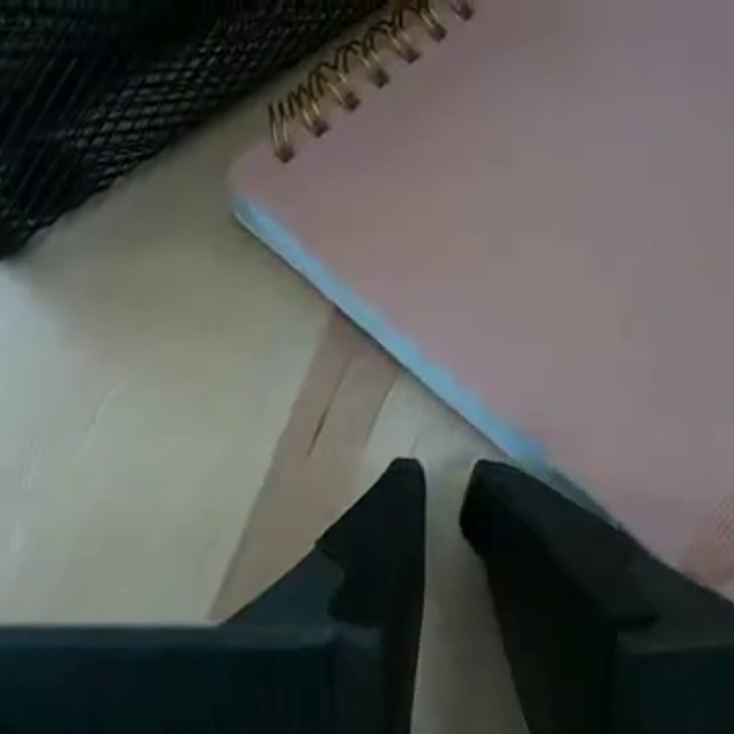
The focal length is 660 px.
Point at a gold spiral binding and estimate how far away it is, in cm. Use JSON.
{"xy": [355, 60], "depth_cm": 13.0}
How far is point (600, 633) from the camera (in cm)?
6.0
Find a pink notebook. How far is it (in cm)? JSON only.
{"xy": [663, 213], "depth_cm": 11.8}
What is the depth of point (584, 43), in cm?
13.0
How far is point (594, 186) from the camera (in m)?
0.120
